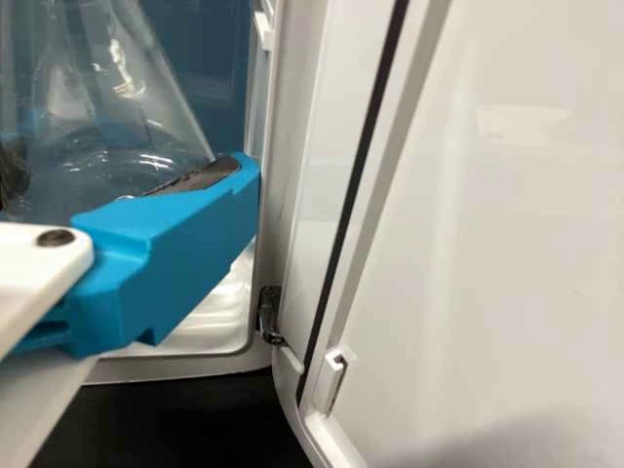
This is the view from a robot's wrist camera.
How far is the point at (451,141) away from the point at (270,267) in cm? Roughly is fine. 11 cm
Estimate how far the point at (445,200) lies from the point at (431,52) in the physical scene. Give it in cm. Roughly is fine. 4 cm
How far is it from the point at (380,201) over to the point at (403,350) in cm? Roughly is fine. 5 cm
